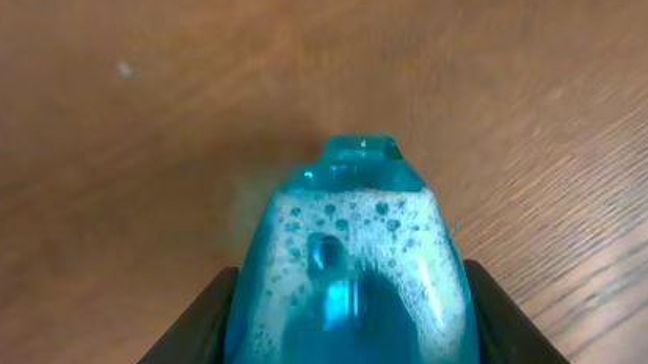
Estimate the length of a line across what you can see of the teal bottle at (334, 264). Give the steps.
True size ≈ 3.0 cm
Endpoints: (243, 264), (460, 264)
Size in the image = 460 − 243 = 217 px
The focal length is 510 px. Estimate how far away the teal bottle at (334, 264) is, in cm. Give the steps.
Distance from the camera = focal length × true size ÷ size in the image = 510 × 3.0 ÷ 217 = 7.1 cm
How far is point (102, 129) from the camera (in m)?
0.214
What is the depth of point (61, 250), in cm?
20.3
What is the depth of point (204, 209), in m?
0.208
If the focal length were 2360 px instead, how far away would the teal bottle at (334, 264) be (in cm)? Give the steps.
Distance from the camera = focal length × true size ÷ size in the image = 2360 × 3.0 ÷ 217 = 32.6 cm
